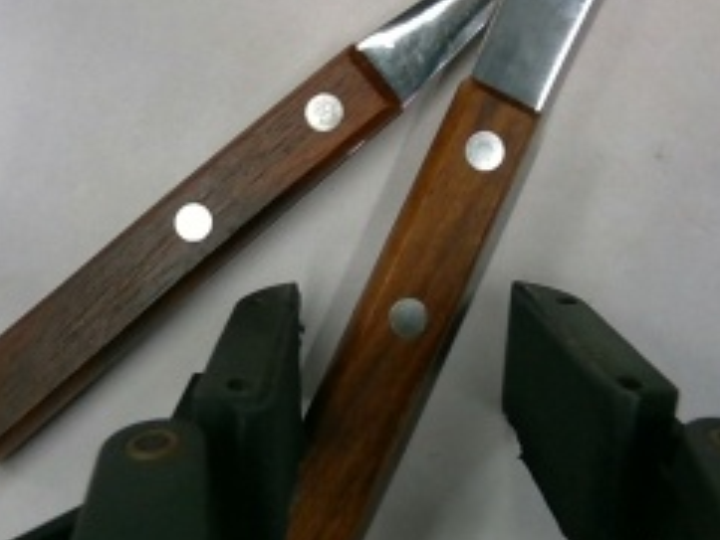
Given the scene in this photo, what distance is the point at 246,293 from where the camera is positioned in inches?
4.42

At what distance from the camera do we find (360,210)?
0.362ft

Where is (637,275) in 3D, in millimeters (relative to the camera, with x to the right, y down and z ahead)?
(46, 1, 107)

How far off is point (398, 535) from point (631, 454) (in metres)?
0.055

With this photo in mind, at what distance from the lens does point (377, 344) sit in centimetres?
10.1

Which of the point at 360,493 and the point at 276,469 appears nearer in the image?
the point at 276,469

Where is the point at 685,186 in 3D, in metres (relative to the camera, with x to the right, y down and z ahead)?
(0.053, -0.014, 0.106)

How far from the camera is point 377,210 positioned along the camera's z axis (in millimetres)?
110

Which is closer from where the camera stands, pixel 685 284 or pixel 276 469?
pixel 276 469

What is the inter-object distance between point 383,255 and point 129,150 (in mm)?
49

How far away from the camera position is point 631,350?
0.246 ft

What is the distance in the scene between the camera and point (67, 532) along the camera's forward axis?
0.063 metres

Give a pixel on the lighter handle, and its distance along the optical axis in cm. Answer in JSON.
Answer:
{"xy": [398, 341], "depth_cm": 10.1}

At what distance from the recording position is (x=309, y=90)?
101mm

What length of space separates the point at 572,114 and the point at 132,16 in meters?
0.077

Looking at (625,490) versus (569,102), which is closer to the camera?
(625,490)

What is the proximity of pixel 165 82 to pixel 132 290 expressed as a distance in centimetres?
3.7

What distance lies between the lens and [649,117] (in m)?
0.107
